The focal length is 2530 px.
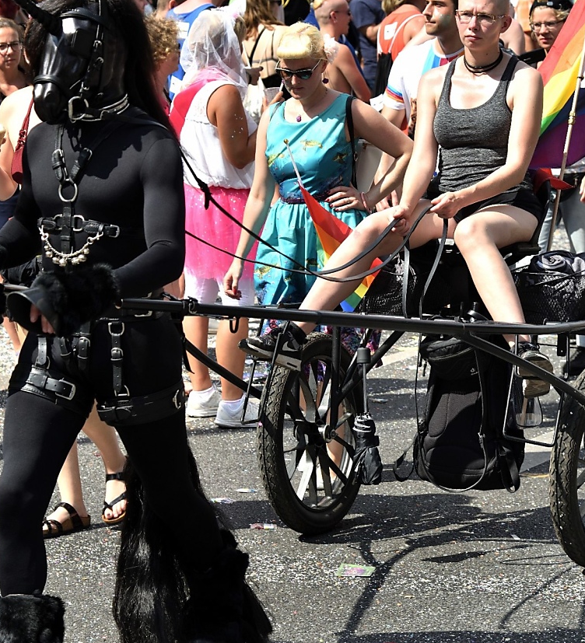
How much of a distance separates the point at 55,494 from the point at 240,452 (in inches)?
60.5

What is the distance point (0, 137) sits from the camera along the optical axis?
8.55m

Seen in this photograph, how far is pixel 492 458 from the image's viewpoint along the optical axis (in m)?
9.29

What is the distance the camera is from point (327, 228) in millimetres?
10684

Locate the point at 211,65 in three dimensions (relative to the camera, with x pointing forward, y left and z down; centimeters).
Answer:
(1336, 43, -135)

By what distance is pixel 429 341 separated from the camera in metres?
9.36

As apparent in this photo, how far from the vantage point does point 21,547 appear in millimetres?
6803

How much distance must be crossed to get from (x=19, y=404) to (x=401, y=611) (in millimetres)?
2078

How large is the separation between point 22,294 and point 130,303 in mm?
457

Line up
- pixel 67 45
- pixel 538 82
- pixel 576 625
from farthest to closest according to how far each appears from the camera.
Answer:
pixel 538 82
pixel 576 625
pixel 67 45

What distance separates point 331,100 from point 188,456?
3795 millimetres

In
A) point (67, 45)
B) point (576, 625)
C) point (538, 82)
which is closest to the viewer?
point (67, 45)

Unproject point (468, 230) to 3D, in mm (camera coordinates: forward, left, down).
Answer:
(9363, -653, -337)

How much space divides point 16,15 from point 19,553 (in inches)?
765

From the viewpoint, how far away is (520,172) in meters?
9.61

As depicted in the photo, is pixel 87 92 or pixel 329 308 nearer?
pixel 87 92

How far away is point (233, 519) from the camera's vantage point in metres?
10.5

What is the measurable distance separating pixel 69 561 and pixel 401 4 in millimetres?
11568

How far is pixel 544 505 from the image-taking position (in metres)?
10.7

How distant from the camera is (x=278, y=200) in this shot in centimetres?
1154

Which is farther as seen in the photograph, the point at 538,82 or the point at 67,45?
the point at 538,82

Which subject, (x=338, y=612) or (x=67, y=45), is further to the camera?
(x=338, y=612)

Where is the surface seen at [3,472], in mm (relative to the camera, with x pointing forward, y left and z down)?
(6864, 785, 410)
